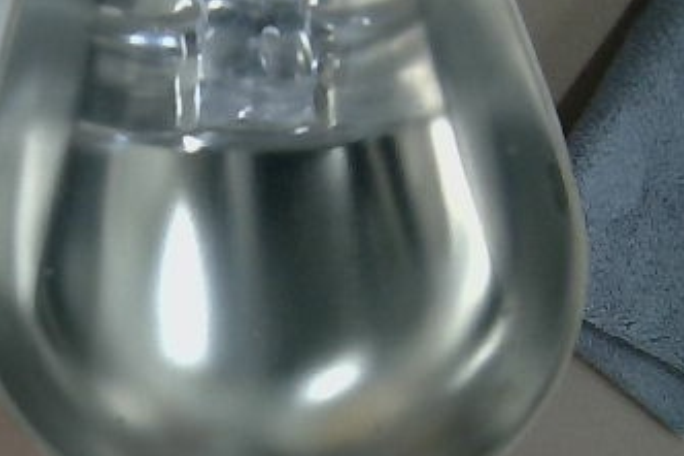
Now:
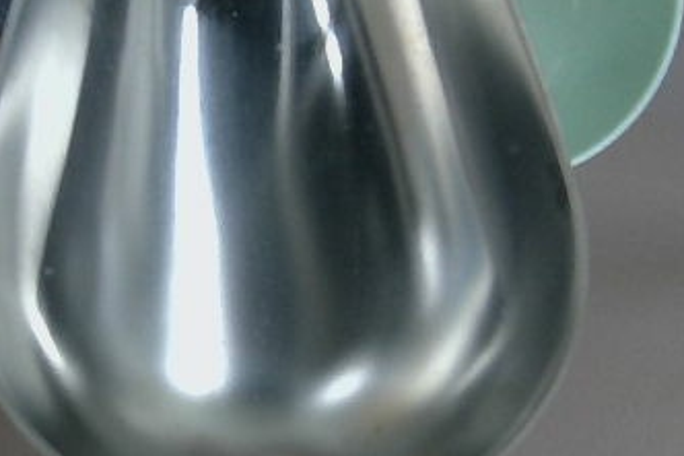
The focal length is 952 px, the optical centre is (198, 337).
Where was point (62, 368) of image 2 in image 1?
moved
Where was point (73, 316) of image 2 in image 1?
moved
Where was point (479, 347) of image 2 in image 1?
moved
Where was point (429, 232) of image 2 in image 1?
moved
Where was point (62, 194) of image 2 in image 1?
moved
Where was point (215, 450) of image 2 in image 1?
moved
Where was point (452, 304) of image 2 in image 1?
moved
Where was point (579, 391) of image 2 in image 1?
out of view
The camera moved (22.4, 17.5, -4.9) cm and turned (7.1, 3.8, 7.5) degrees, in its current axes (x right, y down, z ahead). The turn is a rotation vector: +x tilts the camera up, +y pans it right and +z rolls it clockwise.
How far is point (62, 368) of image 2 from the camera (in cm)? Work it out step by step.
Match in image 1: it moved, so can't triangulate
Estimated depth ≈ 12.9 cm
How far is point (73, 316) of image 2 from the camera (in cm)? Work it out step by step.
Match in image 1: it moved, so can't triangulate
Estimated depth ≈ 13.0 cm
